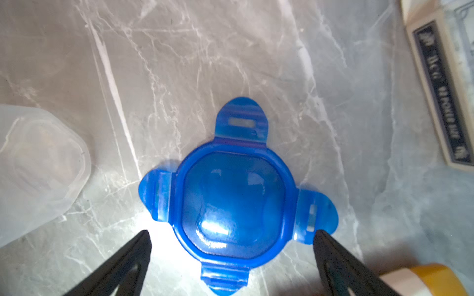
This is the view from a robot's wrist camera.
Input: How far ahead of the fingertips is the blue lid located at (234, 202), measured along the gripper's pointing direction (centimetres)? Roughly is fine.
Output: 2 centimetres forward.
